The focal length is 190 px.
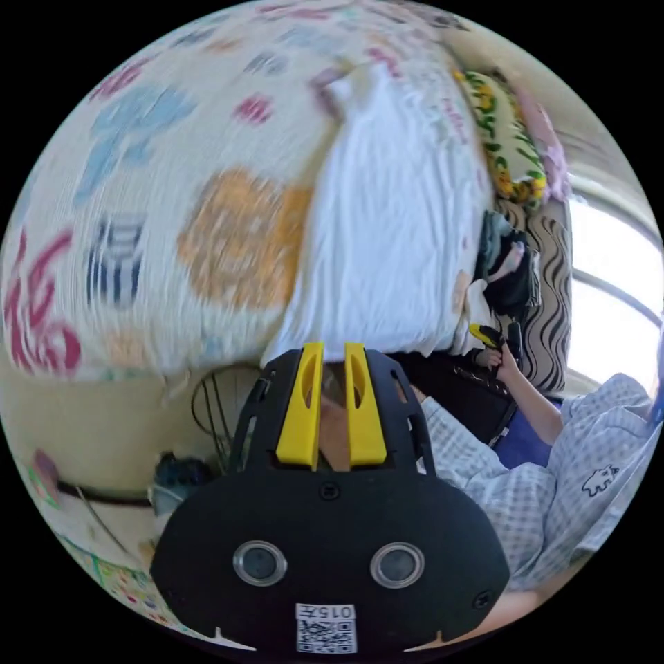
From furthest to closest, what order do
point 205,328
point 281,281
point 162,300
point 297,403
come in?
point 281,281, point 205,328, point 162,300, point 297,403

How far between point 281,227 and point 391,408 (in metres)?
0.193

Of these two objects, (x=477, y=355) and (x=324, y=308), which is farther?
(x=477, y=355)

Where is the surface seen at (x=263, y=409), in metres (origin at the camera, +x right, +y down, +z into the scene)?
(-0.030, 0.029, 0.076)

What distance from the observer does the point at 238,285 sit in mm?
170

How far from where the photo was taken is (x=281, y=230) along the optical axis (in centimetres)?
18.0

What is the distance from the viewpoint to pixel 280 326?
0.214 metres

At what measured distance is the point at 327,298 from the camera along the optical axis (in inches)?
9.39

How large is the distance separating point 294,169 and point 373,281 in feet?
0.604

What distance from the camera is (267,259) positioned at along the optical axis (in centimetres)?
18.1

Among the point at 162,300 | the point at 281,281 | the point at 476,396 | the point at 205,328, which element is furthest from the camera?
the point at 476,396

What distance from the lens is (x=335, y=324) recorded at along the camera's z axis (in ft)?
0.853

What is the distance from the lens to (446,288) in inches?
16.79

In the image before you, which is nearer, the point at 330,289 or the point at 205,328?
the point at 205,328

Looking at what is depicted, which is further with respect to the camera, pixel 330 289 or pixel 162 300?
pixel 330 289

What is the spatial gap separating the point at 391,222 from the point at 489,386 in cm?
71.2

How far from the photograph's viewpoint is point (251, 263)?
172 mm

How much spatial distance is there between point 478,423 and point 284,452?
85.1 cm

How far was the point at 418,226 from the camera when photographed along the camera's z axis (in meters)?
0.297

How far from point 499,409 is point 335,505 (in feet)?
2.781

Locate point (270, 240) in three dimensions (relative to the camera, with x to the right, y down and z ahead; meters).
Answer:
(-0.064, -0.100, 0.176)

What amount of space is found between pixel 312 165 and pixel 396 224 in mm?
158

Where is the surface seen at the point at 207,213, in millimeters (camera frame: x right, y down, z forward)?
(-113, -113, 130)
